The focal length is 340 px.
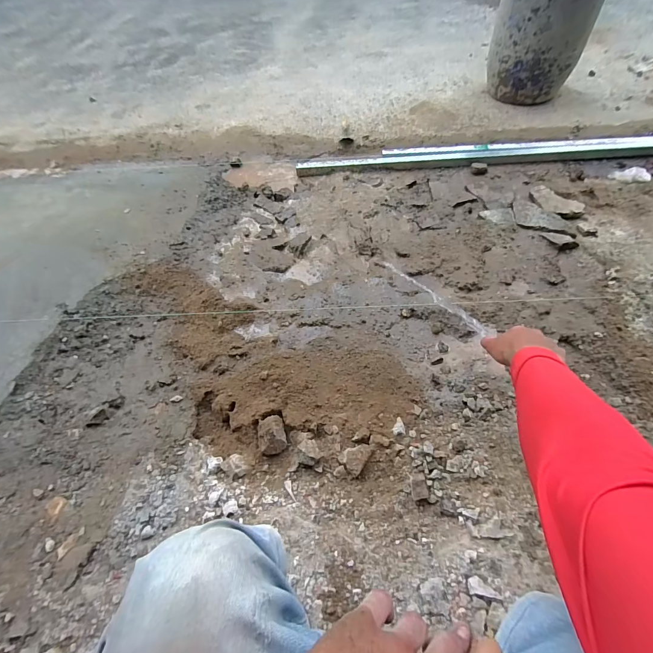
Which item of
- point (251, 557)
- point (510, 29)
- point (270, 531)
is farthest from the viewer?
point (510, 29)

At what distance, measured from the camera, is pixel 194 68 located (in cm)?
207.7

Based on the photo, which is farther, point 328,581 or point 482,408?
point 482,408

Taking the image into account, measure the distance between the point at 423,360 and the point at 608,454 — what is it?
619 millimetres

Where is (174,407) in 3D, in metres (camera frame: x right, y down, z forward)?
(-0.375, 0.200, 0.847)

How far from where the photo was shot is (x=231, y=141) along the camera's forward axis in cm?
165.7

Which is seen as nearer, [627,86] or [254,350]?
[254,350]

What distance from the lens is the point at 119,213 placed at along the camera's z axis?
1.31 meters

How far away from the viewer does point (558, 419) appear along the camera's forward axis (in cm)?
31.6

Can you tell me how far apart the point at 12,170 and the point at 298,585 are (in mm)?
2154

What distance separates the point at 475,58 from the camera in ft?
6.19

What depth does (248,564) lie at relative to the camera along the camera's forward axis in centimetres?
27.2

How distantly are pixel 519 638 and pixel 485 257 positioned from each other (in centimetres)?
94.8

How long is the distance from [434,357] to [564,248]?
2.038 feet

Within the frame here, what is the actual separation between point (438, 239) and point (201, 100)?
1.62 metres

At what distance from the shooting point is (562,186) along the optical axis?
49.59 inches

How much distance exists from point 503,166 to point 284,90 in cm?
125.0

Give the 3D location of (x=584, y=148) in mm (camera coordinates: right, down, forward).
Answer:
(1052, -728, 1363)

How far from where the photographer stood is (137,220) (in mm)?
1281

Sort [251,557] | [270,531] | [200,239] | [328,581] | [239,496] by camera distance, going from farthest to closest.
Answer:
[200,239] > [239,496] > [328,581] > [270,531] > [251,557]

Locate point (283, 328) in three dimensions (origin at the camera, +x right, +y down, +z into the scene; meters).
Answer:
(-0.121, 0.004, 0.952)

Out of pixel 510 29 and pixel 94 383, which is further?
pixel 510 29

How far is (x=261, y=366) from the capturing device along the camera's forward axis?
85.7cm
